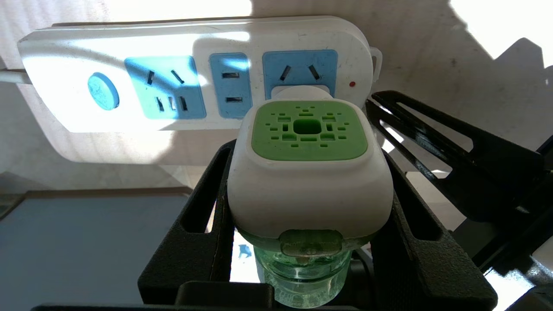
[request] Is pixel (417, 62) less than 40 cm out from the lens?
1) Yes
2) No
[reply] 1
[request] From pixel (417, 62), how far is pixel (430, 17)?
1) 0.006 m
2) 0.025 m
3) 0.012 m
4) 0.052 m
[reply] 2
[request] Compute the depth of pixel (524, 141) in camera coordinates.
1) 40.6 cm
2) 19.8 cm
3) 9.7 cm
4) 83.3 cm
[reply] 2
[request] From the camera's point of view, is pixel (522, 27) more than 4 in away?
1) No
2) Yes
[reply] 2
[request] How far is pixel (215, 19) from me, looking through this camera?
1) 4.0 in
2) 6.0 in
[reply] 2
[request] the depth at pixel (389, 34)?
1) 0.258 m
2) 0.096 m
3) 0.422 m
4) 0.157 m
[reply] 4
